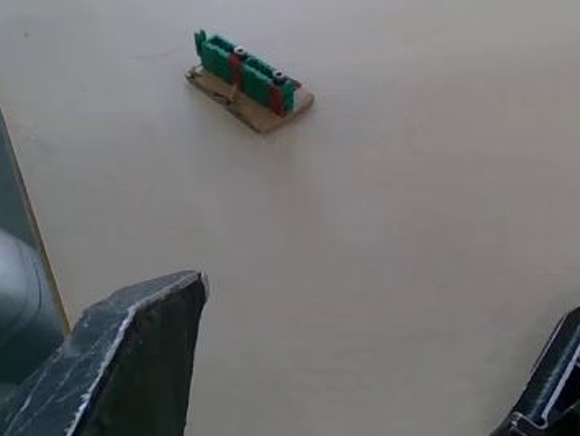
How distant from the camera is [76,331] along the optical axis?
7.8cm

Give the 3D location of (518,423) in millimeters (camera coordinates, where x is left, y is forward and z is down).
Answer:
(-61, 166, 55)

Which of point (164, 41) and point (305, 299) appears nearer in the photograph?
point (305, 299)

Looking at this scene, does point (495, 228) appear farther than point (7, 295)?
No

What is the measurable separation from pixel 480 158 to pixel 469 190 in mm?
19

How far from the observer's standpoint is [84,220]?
22.7cm

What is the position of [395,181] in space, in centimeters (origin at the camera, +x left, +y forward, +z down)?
(-4.0, 23.6, -1.3)

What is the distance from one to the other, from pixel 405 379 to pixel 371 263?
0.04m

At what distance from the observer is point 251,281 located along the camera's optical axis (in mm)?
209

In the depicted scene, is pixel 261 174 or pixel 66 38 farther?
pixel 66 38

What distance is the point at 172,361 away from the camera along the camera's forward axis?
0.295 ft

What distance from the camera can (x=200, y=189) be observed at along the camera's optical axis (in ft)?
0.77

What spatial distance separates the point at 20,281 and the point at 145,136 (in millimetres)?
243

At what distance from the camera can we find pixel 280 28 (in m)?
0.30

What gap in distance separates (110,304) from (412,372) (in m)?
0.12

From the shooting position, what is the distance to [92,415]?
66 mm

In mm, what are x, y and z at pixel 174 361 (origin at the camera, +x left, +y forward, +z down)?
(15, 91, 20)

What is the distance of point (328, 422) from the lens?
7.05 inches

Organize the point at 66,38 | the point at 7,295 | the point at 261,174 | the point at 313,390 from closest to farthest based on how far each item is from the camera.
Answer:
the point at 313,390 < the point at 261,174 < the point at 66,38 < the point at 7,295

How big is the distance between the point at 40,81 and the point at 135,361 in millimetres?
226

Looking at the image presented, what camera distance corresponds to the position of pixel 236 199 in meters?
0.23

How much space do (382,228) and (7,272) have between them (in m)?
0.31

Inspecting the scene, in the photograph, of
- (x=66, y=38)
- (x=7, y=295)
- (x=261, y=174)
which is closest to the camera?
(x=261, y=174)
